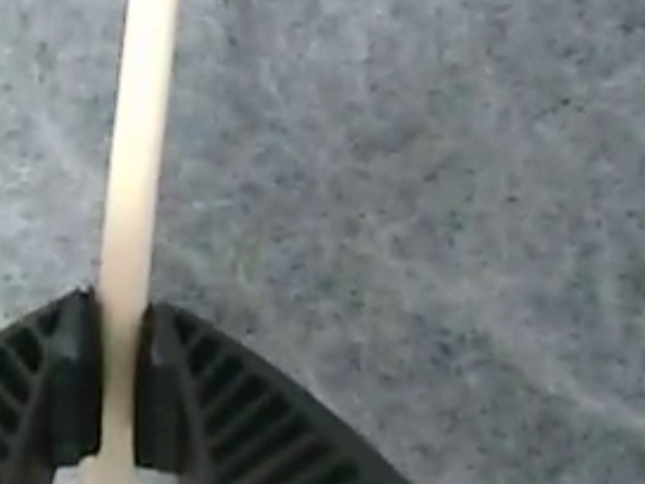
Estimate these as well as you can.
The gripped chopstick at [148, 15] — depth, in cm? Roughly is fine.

13cm

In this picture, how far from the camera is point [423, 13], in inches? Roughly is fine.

6in

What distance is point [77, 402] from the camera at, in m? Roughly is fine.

0.12m

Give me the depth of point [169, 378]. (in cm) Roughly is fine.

12cm

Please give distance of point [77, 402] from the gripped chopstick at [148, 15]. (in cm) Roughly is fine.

5cm

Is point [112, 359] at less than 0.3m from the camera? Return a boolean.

True

